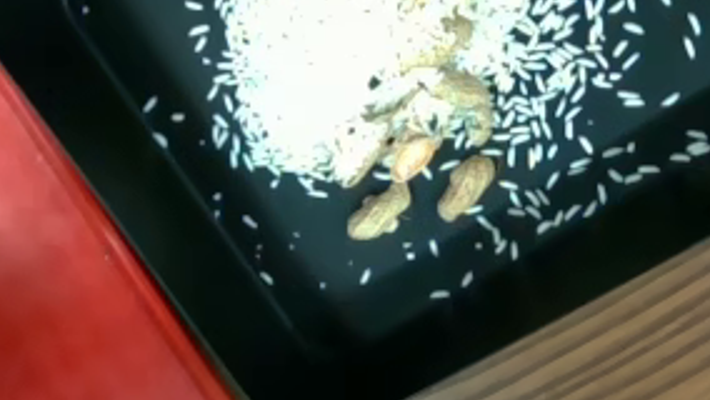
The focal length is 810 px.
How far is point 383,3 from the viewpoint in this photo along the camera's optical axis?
10.01 inches

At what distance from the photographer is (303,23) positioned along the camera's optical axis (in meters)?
0.263

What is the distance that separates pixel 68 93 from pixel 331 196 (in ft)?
0.302

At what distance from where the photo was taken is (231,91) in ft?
0.907

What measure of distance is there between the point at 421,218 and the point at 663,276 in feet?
0.284

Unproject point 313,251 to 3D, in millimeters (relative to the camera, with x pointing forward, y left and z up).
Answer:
(290, 14, -18)

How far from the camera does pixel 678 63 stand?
0.257 meters

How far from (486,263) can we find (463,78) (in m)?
0.066

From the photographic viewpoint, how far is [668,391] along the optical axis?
29.0 centimetres

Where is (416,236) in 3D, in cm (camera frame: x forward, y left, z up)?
(28.4, -2.2, -1.3)

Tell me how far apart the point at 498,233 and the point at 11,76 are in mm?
164

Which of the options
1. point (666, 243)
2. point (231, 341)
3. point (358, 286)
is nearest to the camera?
point (666, 243)

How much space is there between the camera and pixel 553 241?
0.277 metres

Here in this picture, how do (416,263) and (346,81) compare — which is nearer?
(346,81)

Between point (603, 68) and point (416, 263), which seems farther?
point (416, 263)

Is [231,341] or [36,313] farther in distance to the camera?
[36,313]

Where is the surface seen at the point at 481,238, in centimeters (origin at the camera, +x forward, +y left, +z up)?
(28.1, -4.4, -1.3)

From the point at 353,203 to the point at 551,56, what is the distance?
0.270 ft

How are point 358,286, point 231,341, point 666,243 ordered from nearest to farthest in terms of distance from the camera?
point 666,243
point 231,341
point 358,286

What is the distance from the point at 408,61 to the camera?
0.257m

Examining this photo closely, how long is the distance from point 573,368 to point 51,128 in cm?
19.6

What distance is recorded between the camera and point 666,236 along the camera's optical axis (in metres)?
0.252

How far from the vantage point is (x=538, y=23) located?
0.845ft
